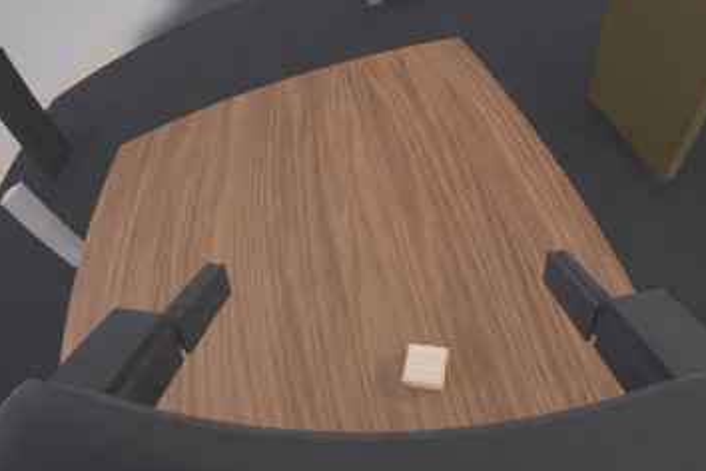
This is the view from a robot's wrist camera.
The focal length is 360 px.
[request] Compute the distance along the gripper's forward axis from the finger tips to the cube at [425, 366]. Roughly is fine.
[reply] 8 cm
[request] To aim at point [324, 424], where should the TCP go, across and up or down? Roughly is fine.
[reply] 5 cm left / 16 cm down
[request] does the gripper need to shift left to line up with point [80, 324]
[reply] Yes
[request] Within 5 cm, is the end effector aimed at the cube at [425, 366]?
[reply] No
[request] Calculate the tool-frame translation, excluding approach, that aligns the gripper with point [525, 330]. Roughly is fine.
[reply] 10 cm right / 11 cm down
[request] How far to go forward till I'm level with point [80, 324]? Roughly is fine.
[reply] 15 cm
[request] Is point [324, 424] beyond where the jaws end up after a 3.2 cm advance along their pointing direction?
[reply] Yes
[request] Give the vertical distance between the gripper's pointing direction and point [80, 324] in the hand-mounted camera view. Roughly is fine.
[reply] 16 cm down
